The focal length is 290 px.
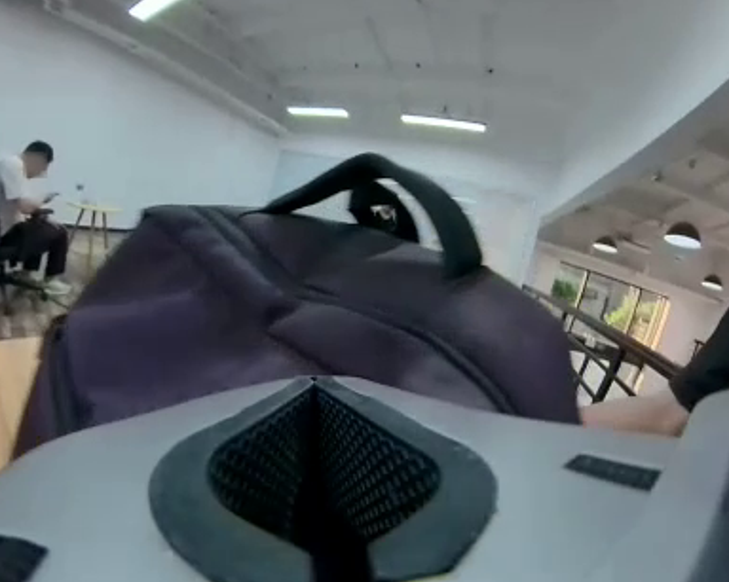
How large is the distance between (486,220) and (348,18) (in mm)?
3851

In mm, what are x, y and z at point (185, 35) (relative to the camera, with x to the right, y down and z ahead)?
(-2391, -3523, 2503)

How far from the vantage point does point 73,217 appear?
7.887ft

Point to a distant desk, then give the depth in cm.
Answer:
[93,207], 176.9 cm

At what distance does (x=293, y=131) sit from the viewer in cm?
530.3

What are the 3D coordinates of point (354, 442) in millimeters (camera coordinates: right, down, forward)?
(-2, 52, 95)

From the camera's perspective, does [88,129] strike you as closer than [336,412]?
No

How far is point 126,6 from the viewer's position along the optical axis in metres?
1.645

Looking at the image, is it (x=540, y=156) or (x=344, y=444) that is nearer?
(x=344, y=444)

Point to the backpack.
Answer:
(272, 304)

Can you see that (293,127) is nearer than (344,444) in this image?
No

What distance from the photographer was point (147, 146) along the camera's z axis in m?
3.086

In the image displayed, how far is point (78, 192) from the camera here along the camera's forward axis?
1.724 metres

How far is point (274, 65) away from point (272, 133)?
146.0 centimetres

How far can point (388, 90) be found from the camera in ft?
13.832

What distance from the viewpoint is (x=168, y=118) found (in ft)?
10.388

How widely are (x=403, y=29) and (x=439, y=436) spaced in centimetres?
424.1

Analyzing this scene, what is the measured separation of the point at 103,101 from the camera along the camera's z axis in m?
2.247

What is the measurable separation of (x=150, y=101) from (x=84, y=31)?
1369 millimetres
